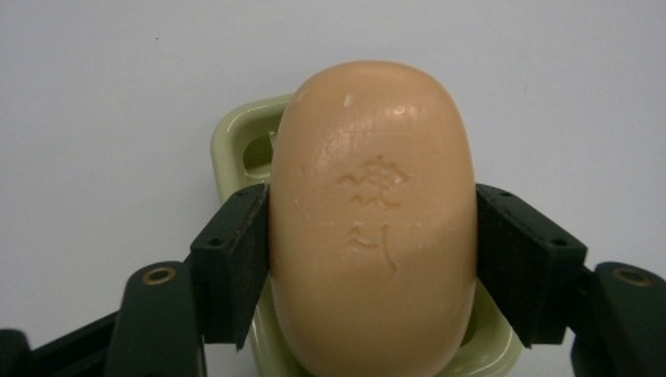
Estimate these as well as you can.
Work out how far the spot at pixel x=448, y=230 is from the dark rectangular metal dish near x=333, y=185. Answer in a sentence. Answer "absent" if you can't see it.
absent
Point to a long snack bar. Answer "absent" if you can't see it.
absent
